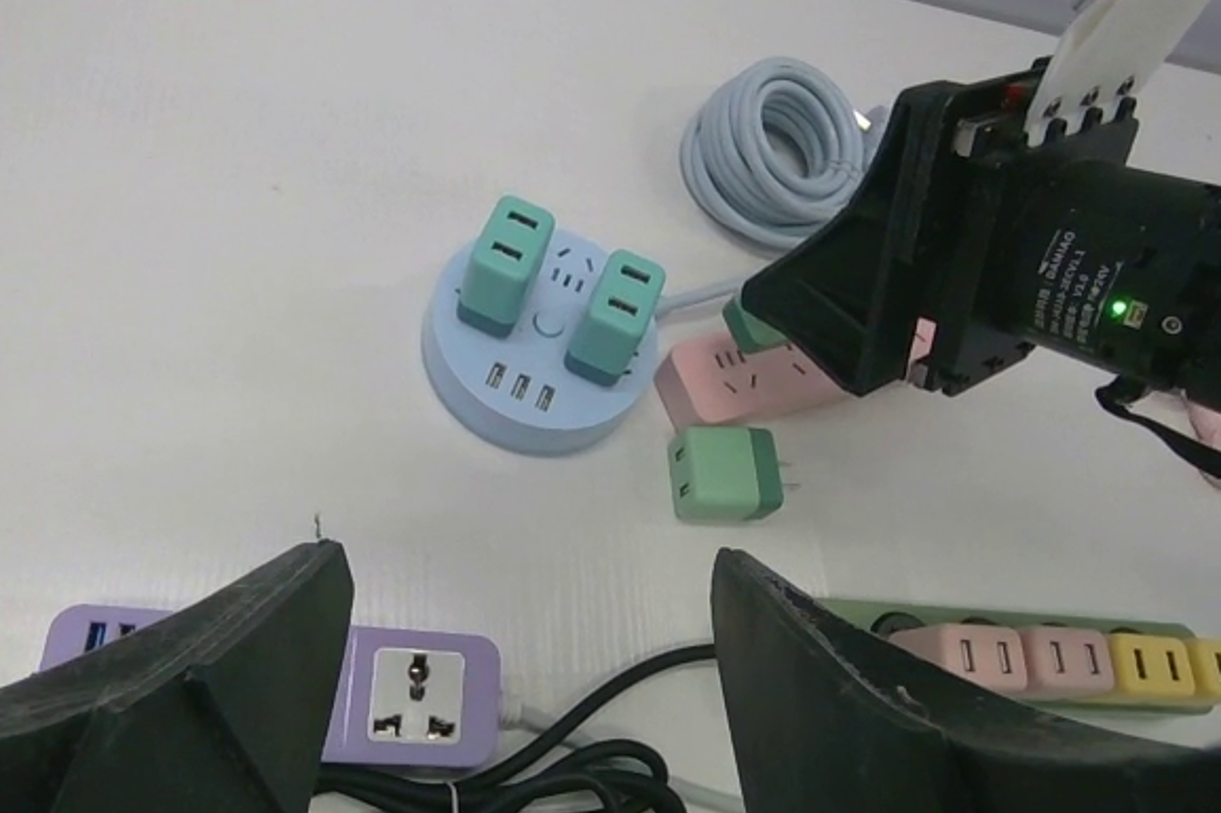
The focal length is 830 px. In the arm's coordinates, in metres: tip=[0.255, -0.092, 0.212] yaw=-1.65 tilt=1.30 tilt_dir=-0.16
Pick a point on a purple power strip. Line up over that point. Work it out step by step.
Purple power strip: at (383, 725)
Going straight down, the gripper lands at: (413, 688)
Gap right in the picture ~ -0.010 m
Gap up in the picture ~ -0.013 m
Picture right, in the arm's axes = (cos(yaw), sin(yaw)) = (cos(-1.65), sin(-1.65)) = (-0.079, -0.997)
Picture up, in the arm's axes = (-sin(yaw), cos(yaw)) = (0.997, -0.079)
Move = gap right * picture right + gap up * picture up = -0.010 * (-0.079, -0.997) + (-0.013) * (0.997, -0.079) = (-0.012, 0.011) m
Target = tip + move = (0.255, -0.092) + (-0.012, 0.011) = (0.243, -0.081) m
Length of the move = sqrt((-0.012)**2 + 0.011**2) = 0.016 m
Lined up before moving (within 0.02 m)? 0.016 < 0.02, so yes
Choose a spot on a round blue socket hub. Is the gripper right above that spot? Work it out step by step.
Round blue socket hub: at (510, 387)
Going straight down, the gripper lands at: (413, 688)
Gap right in the picture ~ 0.032 m
Gap up in the picture ~ 0.131 m
Picture right, in the arm's axes = (cos(yaw), sin(yaw)) = (cos(-1.65), sin(-1.65)) = (-0.079, -0.997)
Picture up, in the arm's axes = (-sin(yaw), cos(yaw)) = (0.997, -0.079)
Move = gap right * picture right + gap up * picture up = 0.032 * (-0.079, -0.997) + 0.131 * (0.997, -0.079) = (0.128, -0.042) m
Target = tip + move = (0.255, -0.092) + (0.128, -0.042) = (0.383, -0.134) m
Length of the move = sqrt(0.128**2 + (-0.042)**2) = 0.135 m
Lined up (within 0.02 m)? 0.135 >= 0.02, so no
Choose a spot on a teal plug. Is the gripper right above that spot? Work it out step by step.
Teal plug: at (514, 239)
Going straight down, the gripper lands at: (413, 688)
Gap right in the picture ~ 0.021 m
Gap up in the picture ~ 0.172 m
Picture right, in the arm's axes = (cos(yaw), sin(yaw)) = (cos(-1.65), sin(-1.65)) = (-0.079, -0.997)
Picture up, in the arm's axes = (-sin(yaw), cos(yaw)) = (0.997, -0.079)
Move = gap right * picture right + gap up * picture up = 0.021 * (-0.079, -0.997) + 0.172 * (0.997, -0.079) = (0.170, -0.035) m
Target = tip + move = (0.255, -0.092) + (0.170, -0.035) = (0.425, -0.127) m
Length of the move = sqrt(0.170**2 + (-0.035)**2) = 0.174 m
Lined up (within 0.02 m)? 0.174 >= 0.02, so no
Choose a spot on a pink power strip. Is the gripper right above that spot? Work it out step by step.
Pink power strip: at (710, 385)
Going straight down, the gripper lands at: (413, 688)
Gap right in the picture ~ 0.130 m
Gap up in the picture ~ 0.149 m
Picture right, in the arm's axes = (cos(yaw), sin(yaw)) = (cos(-1.65), sin(-1.65)) = (-0.079, -0.997)
Picture up, in the arm's axes = (-sin(yaw), cos(yaw)) = (0.997, -0.079)
Move = gap right * picture right + gap up * picture up = 0.130 * (-0.079, -0.997) + 0.149 * (0.997, -0.079) = (0.138, -0.141) m
Target = tip + move = (0.255, -0.092) + (0.138, -0.141) = (0.393, -0.233) m
Length of the move = sqrt(0.138**2 + (-0.141)**2) = 0.197 m
Lined up (within 0.02 m)? 0.197 >= 0.02, so no
